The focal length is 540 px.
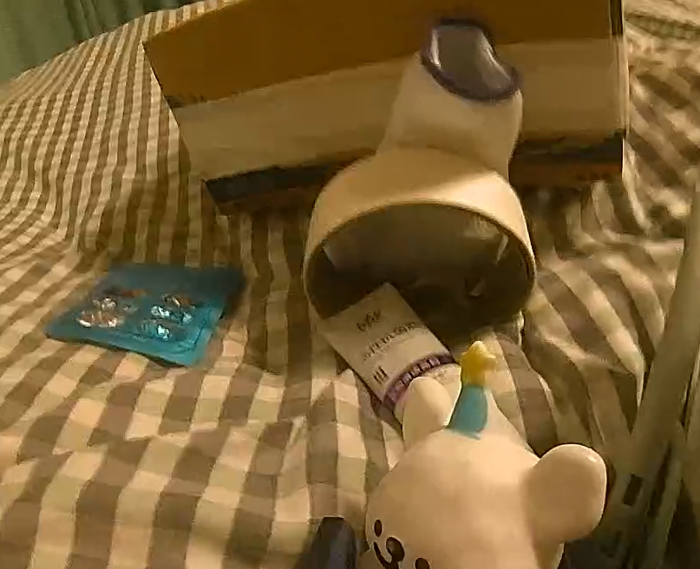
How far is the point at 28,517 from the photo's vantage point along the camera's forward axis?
10.0 centimetres

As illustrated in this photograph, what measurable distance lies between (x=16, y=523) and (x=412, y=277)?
0.164m

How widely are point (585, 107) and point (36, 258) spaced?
0.288 metres

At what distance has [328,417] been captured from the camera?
0.154 m

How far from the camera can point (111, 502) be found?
0.110 metres

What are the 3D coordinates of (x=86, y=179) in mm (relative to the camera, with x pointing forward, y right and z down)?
(387, -212, -92)

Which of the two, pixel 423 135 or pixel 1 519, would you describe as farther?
pixel 423 135

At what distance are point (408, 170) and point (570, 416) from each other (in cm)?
9.5

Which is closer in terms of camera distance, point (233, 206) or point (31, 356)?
point (31, 356)

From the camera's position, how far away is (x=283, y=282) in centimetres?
25.4

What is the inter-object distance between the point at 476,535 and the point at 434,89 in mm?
132

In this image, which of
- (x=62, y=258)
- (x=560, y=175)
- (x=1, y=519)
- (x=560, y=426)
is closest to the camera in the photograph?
(x=1, y=519)

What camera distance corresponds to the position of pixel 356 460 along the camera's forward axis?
0.463 ft

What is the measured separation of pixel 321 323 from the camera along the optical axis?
0.208 m

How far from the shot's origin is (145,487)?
4.61 inches

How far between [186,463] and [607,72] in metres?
0.205

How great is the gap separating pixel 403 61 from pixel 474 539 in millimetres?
185

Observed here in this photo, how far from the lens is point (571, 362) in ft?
0.521

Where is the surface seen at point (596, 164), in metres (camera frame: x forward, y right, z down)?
(0.217, 0.106, -0.058)

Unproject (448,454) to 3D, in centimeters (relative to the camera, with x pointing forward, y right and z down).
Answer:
(9.3, 1.8, 3.1)

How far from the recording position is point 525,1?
17.8 cm

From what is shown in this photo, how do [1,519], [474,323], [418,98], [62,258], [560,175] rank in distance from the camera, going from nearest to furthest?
[1,519] < [418,98] < [474,323] < [560,175] < [62,258]

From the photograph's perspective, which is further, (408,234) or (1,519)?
(408,234)
